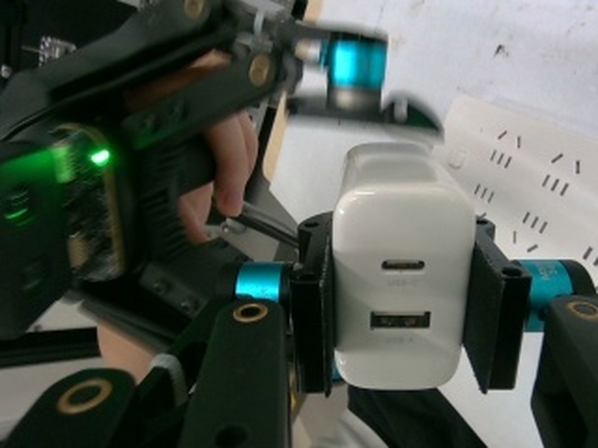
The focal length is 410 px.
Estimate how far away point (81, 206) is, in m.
0.126
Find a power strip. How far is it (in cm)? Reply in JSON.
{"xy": [583, 202], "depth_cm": 22.6}
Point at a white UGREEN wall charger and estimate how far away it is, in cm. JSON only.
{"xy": [404, 213], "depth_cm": 8.7}
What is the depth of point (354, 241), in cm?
8.9
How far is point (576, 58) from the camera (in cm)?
26.2
